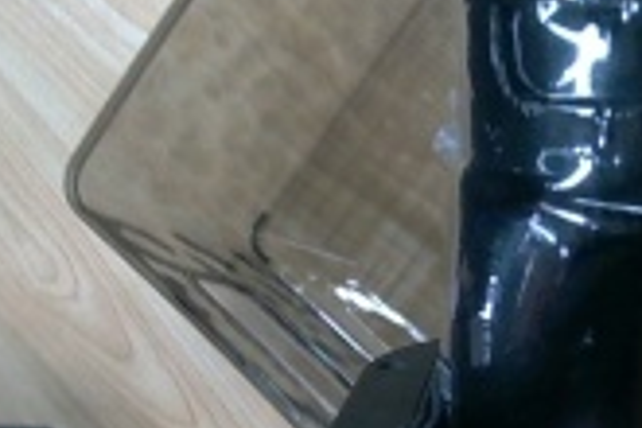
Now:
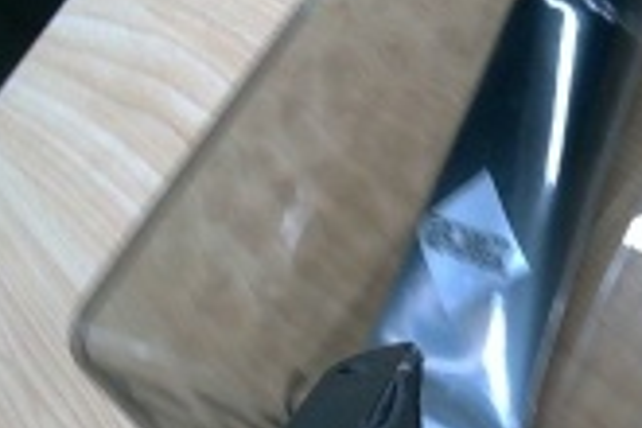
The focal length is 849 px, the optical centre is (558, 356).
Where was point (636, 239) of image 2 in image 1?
hidden
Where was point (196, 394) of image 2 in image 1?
[177, 237]
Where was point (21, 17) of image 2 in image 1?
out of view
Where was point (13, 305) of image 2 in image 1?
out of view
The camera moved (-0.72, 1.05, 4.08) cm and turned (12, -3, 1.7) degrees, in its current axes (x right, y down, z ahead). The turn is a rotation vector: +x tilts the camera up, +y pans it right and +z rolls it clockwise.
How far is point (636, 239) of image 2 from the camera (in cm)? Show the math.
Same point in image 1: hidden, so can't triangulate
Depth by eye ≈ 23.3 cm
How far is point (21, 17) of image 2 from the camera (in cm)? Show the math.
Same point in image 1: out of view, so can't triangulate
Depth by eye ≈ 99.2 cm
